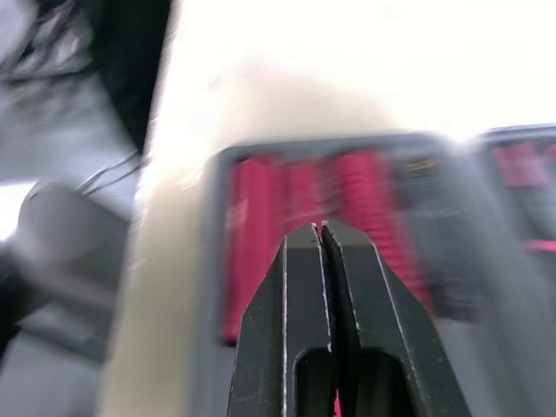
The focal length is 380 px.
**If you measured from the camera, would point <467, 325> or point <473, 165> be closer?**
point <467, 325>

**Ranking point <320, 154> and point <554, 330> by distance from the camera, which comes out farther?**
point <320, 154>

**Next, the distance between point <554, 330> and point <535, 243>. Answer in inches. Number only.**
1.4

**Can you tell me whether point <215, 188> or point <208, 329> is closer to the camera?**
point <208, 329>

**Tell me how far into the scene point <535, 243> sits, measured from the camera. Answer in inches. Number only.**
5.9

**What distance is there between point <208, 329> and point <473, 165>? Answer in inches. Number only.**
5.5

